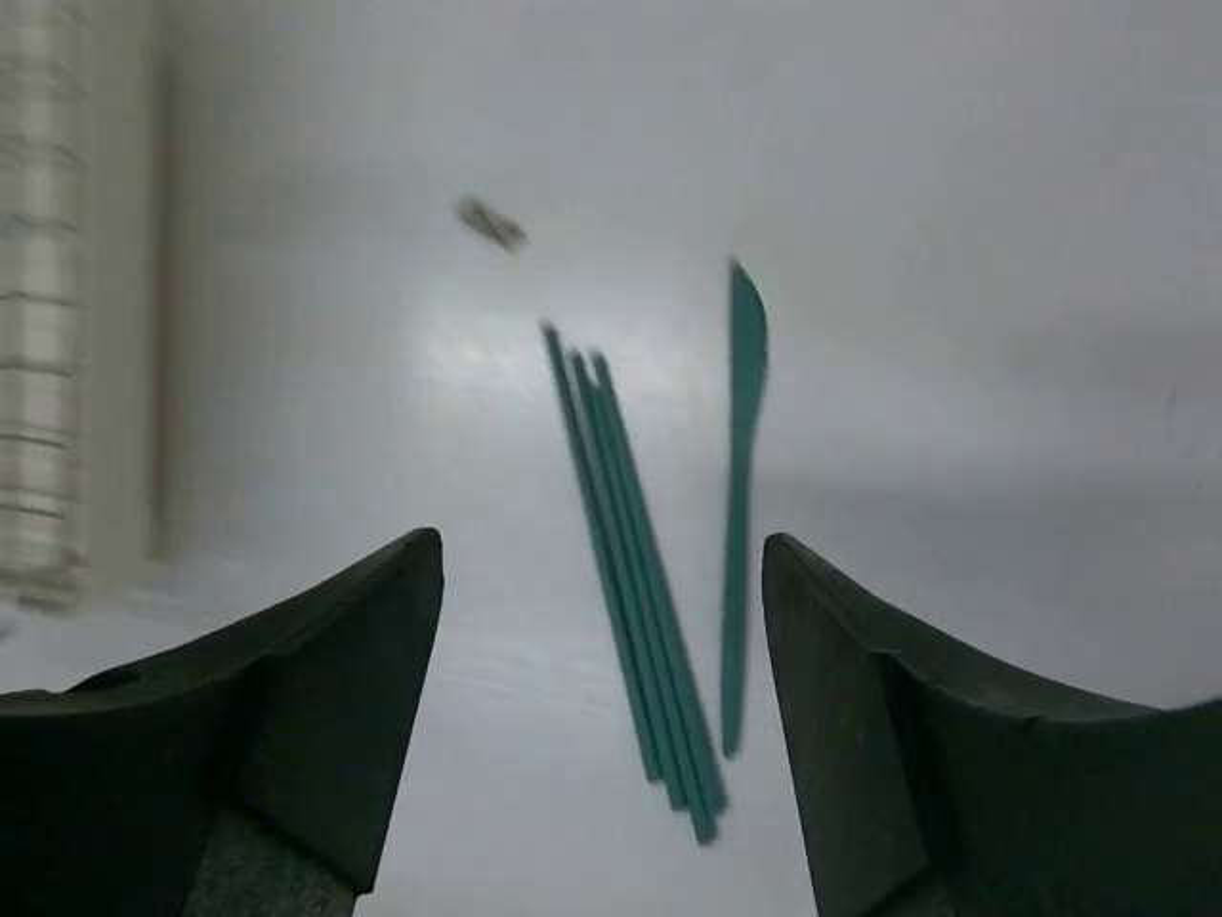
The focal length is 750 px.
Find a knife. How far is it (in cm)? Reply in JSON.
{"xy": [741, 478], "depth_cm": 28.3}
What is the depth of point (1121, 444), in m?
0.248
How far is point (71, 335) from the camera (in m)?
0.299
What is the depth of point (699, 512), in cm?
28.9
